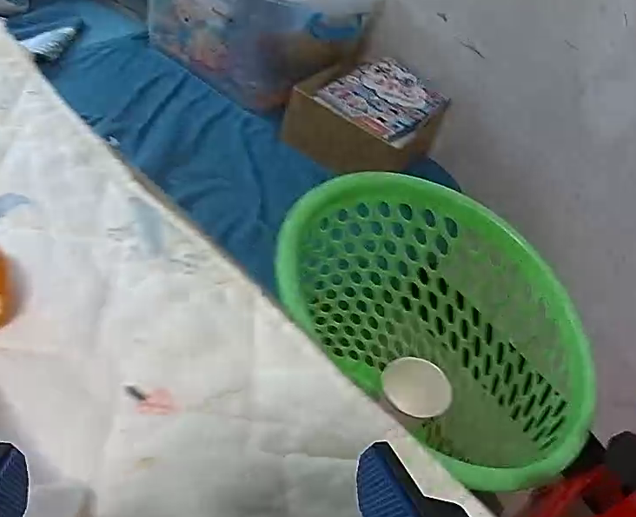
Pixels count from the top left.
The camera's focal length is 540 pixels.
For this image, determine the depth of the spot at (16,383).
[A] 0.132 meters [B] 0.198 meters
B
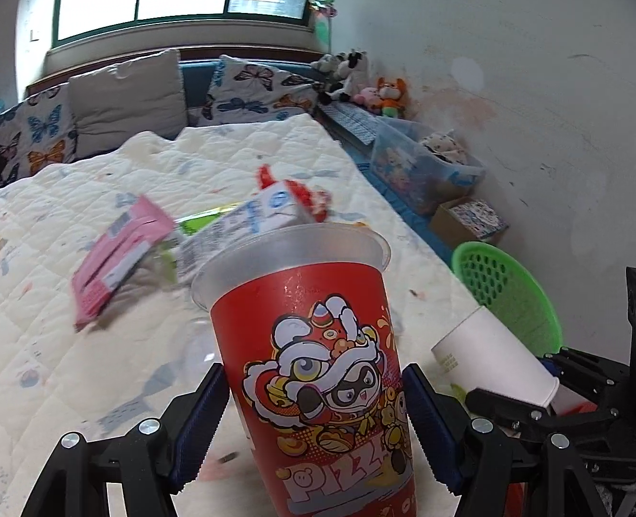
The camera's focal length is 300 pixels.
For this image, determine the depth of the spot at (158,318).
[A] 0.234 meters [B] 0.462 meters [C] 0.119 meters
A
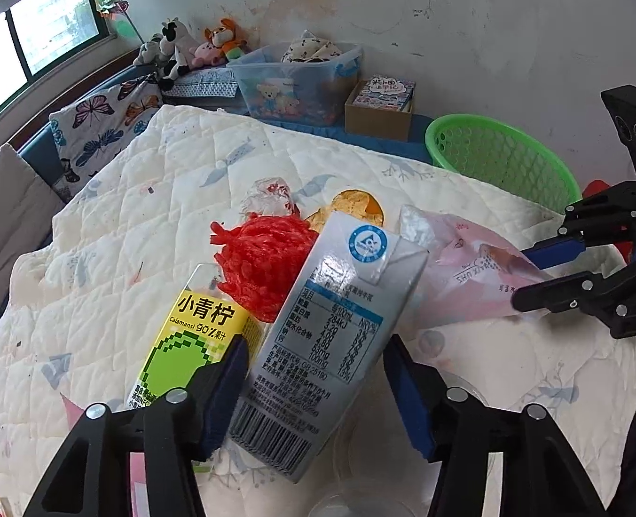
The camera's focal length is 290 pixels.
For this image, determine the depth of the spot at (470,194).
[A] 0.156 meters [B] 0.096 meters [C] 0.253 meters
C
